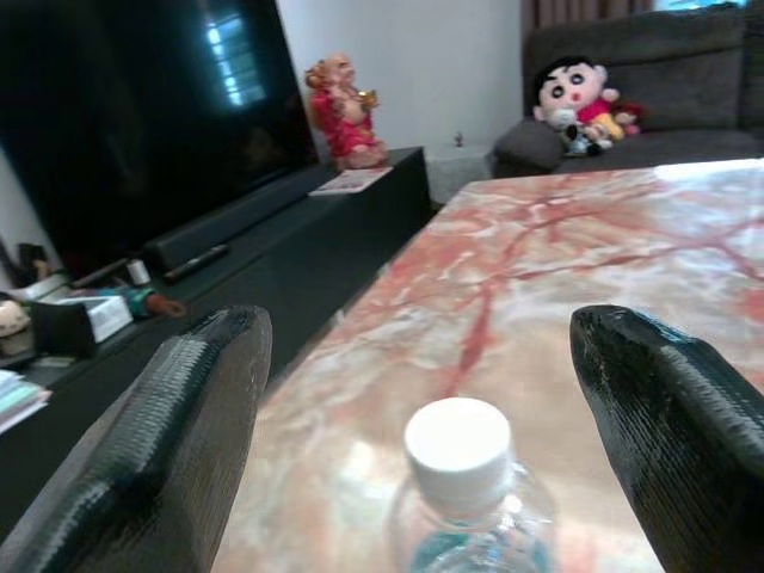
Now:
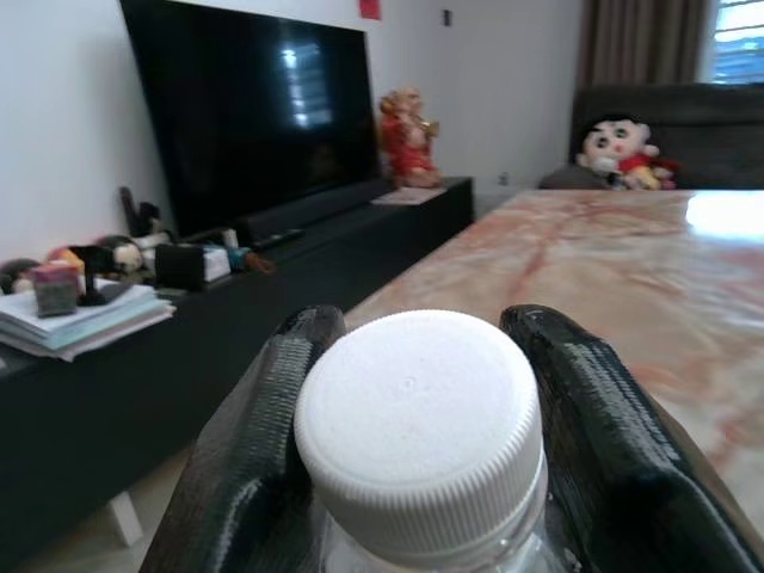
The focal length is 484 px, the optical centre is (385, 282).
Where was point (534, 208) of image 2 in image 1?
[478, 216]
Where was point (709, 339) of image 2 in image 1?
out of view
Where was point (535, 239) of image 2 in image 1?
[478, 281]
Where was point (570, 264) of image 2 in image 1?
[525, 337]
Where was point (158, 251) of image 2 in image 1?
[34, 312]
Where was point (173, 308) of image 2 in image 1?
[48, 393]
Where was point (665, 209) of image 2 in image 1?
[644, 205]
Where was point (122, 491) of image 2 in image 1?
out of view
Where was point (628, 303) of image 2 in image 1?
hidden
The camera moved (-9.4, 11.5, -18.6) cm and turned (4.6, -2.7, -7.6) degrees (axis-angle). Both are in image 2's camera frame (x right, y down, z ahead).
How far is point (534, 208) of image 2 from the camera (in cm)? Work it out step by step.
Same point in image 1: (478, 216)
Lens distortion: small
Without the rotation = (478, 216) rotated by (-4.6, 2.7, 7.6) degrees = (507, 269)
Shift in y = 269 - 208 = 61 px
Pixels from centre = 269 - 282 = -13 px
Depth = (focal length · move down - pixels from centre · move ahead) / shift = (484 · 11.5 - (-13) · (-18.6)) / 61 = (5566 - 241.8) / 61 = 5324.2 / 61 = 87.3 cm
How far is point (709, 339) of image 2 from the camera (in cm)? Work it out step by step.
Same point in image 1: out of view, so can't triangulate
Depth ≈ 38.2 cm
